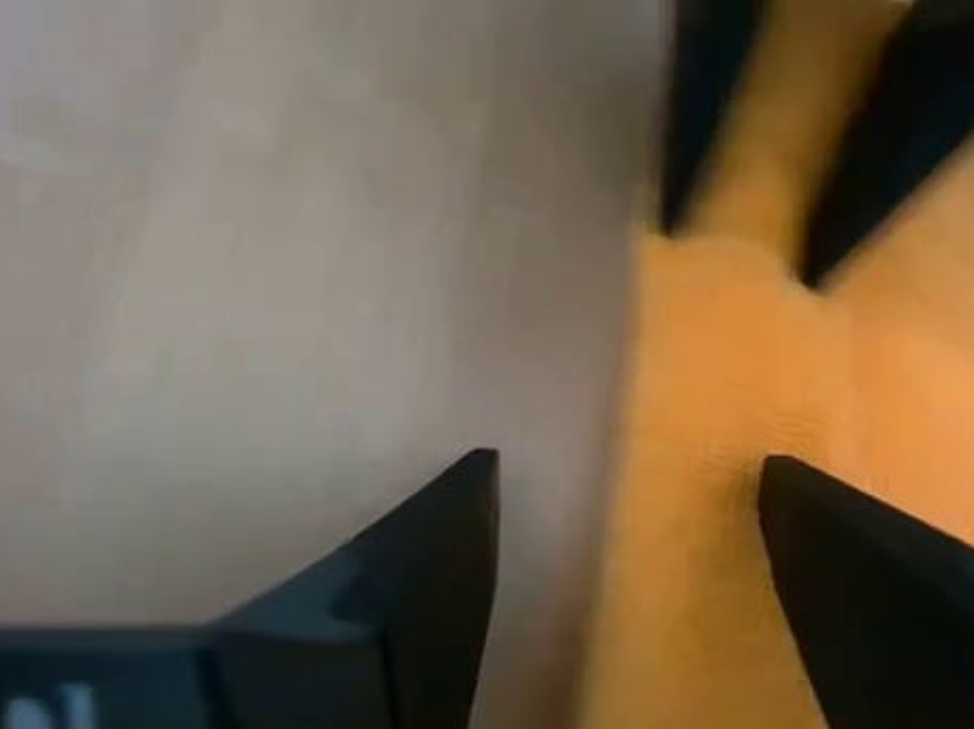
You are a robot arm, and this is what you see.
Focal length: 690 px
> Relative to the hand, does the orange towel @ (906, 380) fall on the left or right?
right
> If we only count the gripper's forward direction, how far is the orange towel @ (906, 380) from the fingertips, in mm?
36
